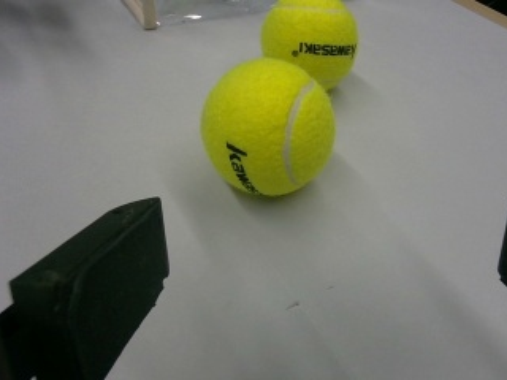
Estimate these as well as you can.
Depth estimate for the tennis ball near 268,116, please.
143 mm
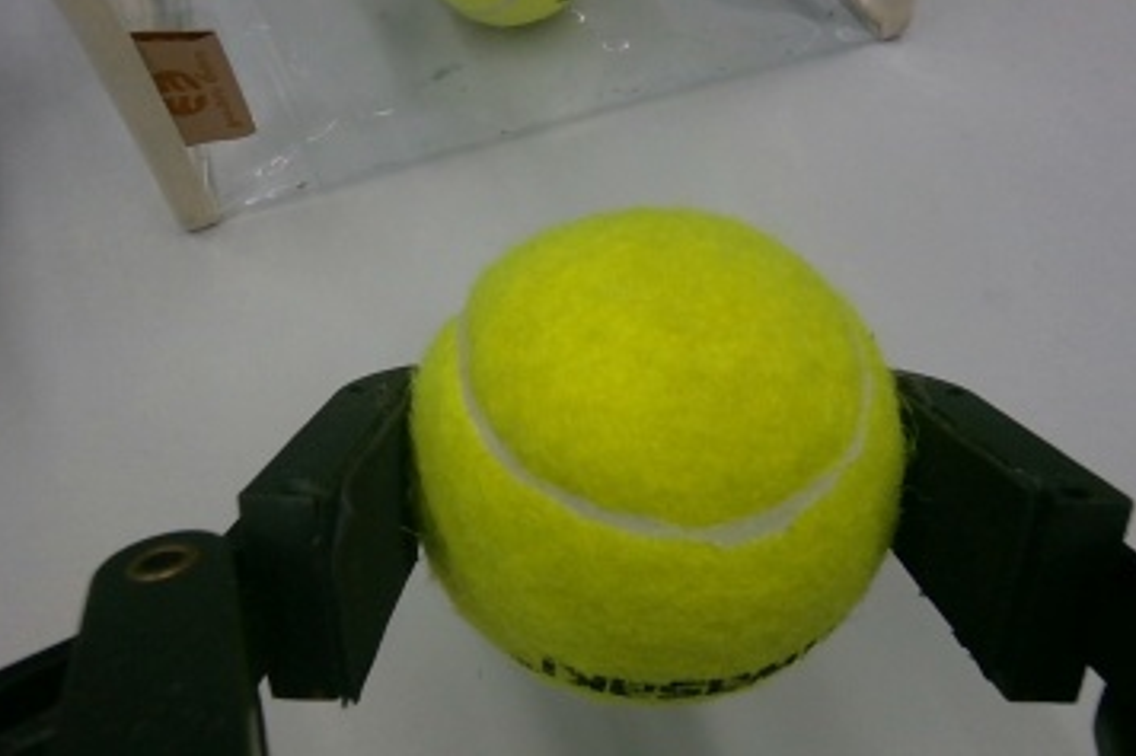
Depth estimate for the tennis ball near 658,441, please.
56 mm
